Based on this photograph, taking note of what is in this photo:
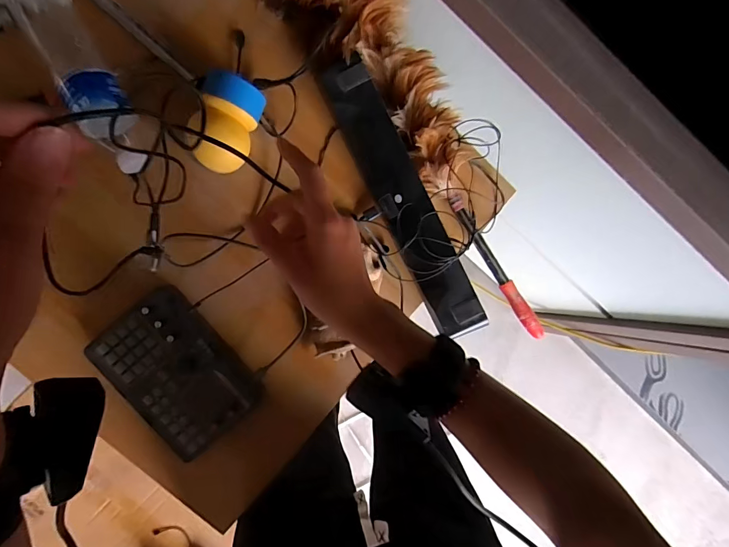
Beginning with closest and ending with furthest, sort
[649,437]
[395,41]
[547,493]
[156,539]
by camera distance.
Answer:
[547,493]
[395,41]
[156,539]
[649,437]

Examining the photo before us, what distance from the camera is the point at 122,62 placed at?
1.485 ft

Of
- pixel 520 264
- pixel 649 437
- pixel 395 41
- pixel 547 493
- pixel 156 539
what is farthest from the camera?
pixel 649 437

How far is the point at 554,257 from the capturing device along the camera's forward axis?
0.930 m

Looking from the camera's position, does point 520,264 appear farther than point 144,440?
Yes

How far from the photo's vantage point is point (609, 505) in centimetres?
23.8

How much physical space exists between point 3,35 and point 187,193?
266 mm

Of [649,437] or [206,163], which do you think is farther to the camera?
[649,437]

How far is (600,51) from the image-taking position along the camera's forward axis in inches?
19.52

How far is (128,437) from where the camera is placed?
47.7cm

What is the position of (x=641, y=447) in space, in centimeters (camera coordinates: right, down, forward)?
(96.4, 60.7, 136.9)

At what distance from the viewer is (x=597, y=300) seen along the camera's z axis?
918 millimetres

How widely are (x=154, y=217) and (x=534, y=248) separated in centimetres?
84.2

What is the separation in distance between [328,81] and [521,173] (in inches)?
21.45

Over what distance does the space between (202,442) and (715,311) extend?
80.0 centimetres

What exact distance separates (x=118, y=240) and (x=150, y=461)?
0.906 feet

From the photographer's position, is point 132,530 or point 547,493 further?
point 132,530

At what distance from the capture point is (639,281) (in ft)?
2.496

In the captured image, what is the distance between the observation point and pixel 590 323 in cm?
101.3

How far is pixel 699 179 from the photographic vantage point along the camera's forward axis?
50.5 cm

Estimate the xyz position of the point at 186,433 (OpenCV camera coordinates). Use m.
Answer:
(-0.208, 0.186, 0.458)

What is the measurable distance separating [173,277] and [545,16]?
1.794 ft

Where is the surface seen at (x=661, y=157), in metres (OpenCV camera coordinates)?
(0.382, -0.149, 0.506)
